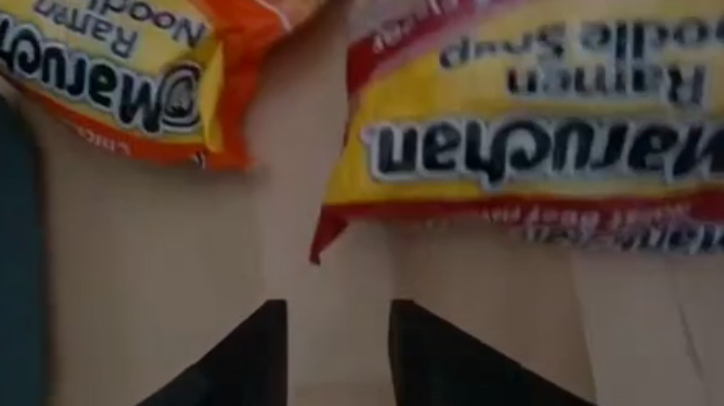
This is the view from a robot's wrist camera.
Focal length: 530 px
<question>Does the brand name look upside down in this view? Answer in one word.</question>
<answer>Yes</answer>
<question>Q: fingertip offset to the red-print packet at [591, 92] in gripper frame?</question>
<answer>right: 5.2 centimeters, then up: 4.6 centimeters, then forward: 1.9 centimeters</answer>
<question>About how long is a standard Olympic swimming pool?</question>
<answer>50 metres</answer>
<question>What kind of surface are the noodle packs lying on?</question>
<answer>A plain, light beige surface</answer>
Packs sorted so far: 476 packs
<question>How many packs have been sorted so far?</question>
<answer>476 packs</answer>
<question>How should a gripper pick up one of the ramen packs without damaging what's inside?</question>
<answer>Grip it gently so the dry noodles inside don't get crushed.</answer>
